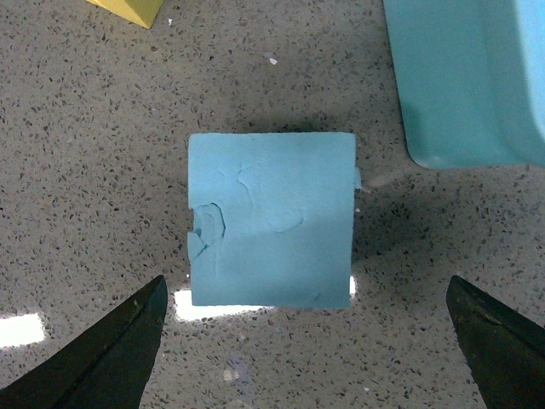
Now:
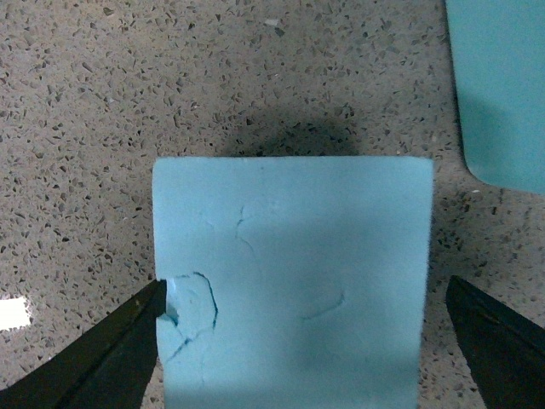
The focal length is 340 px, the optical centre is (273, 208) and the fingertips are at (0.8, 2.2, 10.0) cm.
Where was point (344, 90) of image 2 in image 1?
[319, 101]
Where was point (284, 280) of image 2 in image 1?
[266, 207]
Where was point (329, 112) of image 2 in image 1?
[309, 116]
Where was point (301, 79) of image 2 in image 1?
[288, 94]
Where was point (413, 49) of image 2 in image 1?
[368, 72]
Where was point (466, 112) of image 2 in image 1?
[405, 115]
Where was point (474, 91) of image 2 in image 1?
[407, 99]
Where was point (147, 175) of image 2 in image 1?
[177, 162]
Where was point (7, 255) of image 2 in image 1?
[74, 220]
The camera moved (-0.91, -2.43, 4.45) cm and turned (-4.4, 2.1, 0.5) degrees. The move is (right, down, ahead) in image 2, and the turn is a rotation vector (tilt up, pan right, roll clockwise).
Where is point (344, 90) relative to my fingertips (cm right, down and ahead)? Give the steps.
In image 1: (319, 101)
Lens distortion: small
Corrected for the turn = (319, 101) rotated by (4.4, -2.1, -0.5) degrees = (306, 72)
Disparity in x = 306 - 344 = -38 px
Pixels from centre = 306 - 273 = 33 px
Depth = (focal length * move right - pixels from centre * move ahead) / disparity = (340 * (-0.91) - 33 * 4.45) / (-38) = (-309.4 - 146.85) / (-38) = -456.25 / (-38) = 12.0 cm
Right of the camera = (x - centre x) * depth / focal length = (344 - 273) * 12.0 / 340 = 2.5 cm
Down from the camera = (y - centre y) * depth / focal length = (90 - 208) * 12.0 / 340 = -4.2 cm
Offset = (right, down, depth) - fingertips = (2.5, -4.2, 12.0) - (0.8, 2.2, 10.0) = (1.7, -6.4, 2.0) cm
Between the fingers? no
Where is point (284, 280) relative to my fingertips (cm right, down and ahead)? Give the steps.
In image 1: (266, 207)
Lens distortion: small
Corrected for the turn = (266, 207) rotated by (4.4, -2.1, -0.5) degrees = (253, 181)
Disparity in y = 181 - 280 = -99 px
Pixels from centre = 181 - 208 = -27 px
Depth = (focal length * move down - pixels from centre * move ahead) / disparity = (340 * (-2.43) - (-27) * 4.45) / (-99) = (-826.2 - (-120.15)) / (-99) = -706.05 / (-99) = 7.1 cm
Right of the camera = (x - centre x) * depth / focal length = (284 - 273) * 7.1 / 340 = 0.2 cm
Down from the camera = (y - centre y) * depth / focal length = (280 - 208) * 7.1 / 340 = 1.5 cm
Offset = (right, down, depth) - fingertips = (0.2, 1.5, 7.1) - (0.8, 2.2, 10.0) = (-0.6, -0.7, -2.9) cm
Between the fingers? no
